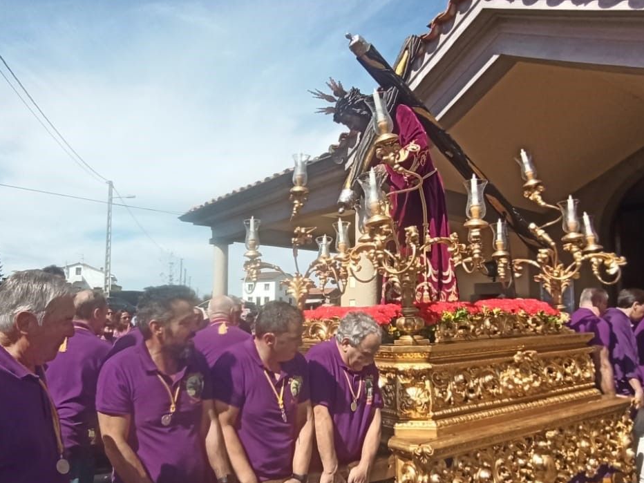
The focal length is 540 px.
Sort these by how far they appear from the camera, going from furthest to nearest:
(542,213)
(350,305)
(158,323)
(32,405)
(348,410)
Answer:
(542,213) > (350,305) > (348,410) > (158,323) > (32,405)

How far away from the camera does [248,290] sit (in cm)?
505

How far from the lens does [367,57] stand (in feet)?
14.4

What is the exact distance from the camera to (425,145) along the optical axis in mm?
4580

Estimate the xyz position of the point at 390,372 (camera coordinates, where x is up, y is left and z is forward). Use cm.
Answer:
(-81, -40, 331)

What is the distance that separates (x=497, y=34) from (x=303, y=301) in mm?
3473

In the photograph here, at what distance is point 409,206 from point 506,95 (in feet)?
9.18

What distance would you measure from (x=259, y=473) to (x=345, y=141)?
3817 mm

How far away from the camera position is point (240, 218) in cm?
1106

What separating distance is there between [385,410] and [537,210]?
20.2 feet

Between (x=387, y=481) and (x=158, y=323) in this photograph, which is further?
(x=387, y=481)

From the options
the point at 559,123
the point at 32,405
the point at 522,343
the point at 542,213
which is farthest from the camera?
the point at 542,213

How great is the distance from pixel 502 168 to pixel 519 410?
471cm

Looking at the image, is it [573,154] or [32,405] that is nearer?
[32,405]

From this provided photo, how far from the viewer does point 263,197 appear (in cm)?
1034

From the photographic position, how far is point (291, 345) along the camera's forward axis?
105 inches

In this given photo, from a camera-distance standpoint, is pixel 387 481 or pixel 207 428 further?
pixel 387 481

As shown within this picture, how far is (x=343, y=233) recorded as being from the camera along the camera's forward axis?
4.82m

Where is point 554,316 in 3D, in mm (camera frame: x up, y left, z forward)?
(-620, -1826, 4566)

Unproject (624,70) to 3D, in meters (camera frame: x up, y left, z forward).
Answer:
(1.45, -2.55, 5.13)

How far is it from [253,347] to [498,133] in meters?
5.48

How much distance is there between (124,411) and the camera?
2.27m

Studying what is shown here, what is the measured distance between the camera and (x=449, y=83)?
6.65 m
